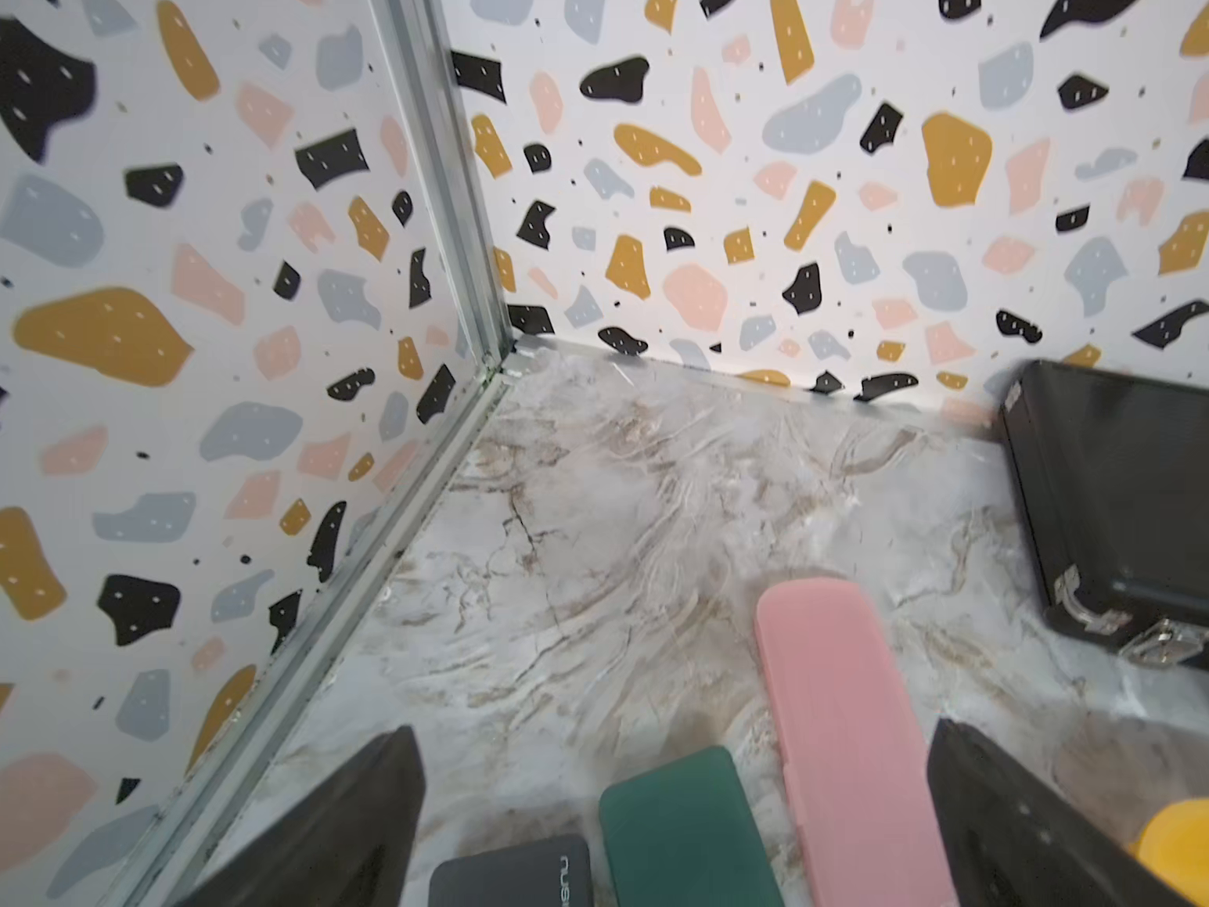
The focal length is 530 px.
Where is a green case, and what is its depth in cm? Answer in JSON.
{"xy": [686, 853], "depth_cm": 24.1}
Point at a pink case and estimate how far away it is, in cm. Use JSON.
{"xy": [853, 745], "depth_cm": 28.4}
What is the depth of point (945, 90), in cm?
32.5
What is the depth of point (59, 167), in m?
0.214
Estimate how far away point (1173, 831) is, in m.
0.221
